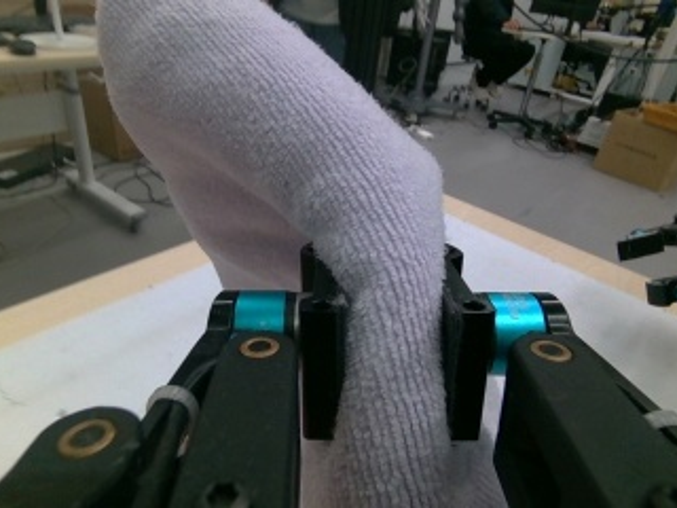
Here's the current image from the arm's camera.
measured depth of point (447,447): 0.08 m.
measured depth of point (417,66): 3.69 m.
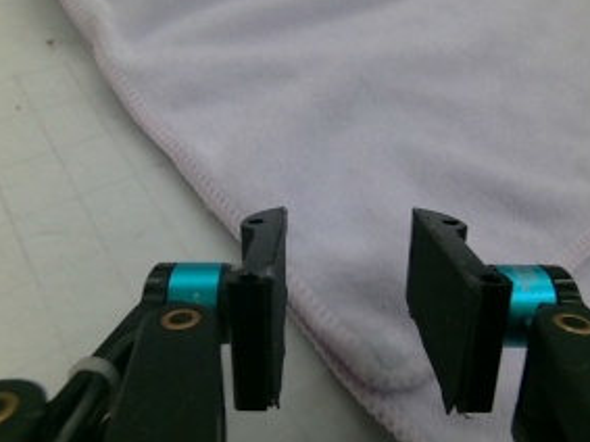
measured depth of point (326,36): 0.22 m.
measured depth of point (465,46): 0.23 m.
